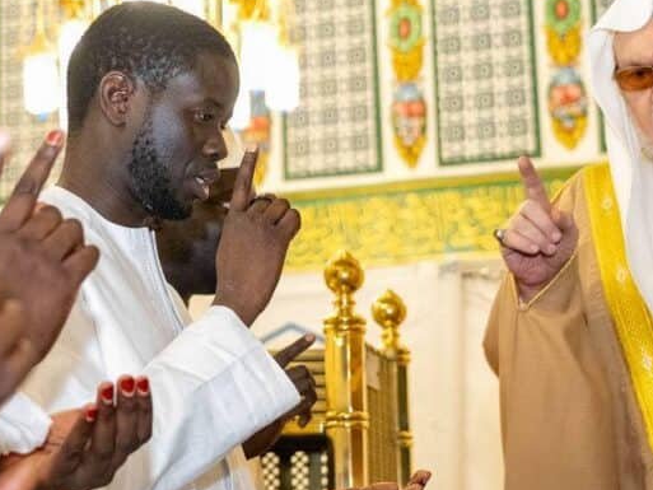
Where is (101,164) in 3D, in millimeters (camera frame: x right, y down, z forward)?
(-398, -142, 2507)

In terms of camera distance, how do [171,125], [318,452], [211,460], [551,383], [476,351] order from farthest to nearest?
[476,351] → [318,452] → [551,383] → [171,125] → [211,460]

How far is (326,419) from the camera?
14.1ft

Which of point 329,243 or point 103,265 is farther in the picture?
point 329,243

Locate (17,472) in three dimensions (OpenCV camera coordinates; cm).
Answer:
(-31, 23, 141)

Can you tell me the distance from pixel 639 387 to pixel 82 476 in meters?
1.71

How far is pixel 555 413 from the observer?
3.12 meters

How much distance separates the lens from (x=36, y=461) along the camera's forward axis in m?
1.68

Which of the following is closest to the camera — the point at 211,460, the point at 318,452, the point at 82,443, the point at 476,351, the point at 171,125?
the point at 82,443

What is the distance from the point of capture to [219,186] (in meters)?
3.10

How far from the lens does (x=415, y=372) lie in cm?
816

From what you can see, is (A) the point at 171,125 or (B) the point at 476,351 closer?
(A) the point at 171,125

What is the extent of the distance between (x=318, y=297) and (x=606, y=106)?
4917mm

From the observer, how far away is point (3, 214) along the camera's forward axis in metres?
1.47

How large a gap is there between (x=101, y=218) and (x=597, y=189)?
4.68 feet

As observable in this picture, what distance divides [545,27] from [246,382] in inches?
264

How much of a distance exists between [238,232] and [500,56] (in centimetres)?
640

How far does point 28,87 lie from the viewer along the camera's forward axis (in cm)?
698

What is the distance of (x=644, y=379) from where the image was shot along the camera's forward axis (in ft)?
10.4

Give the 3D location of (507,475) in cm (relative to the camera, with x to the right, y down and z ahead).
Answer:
(40, 52, 324)

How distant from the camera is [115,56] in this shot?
258 centimetres

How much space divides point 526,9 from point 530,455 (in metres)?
5.76

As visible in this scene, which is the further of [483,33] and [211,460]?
[483,33]
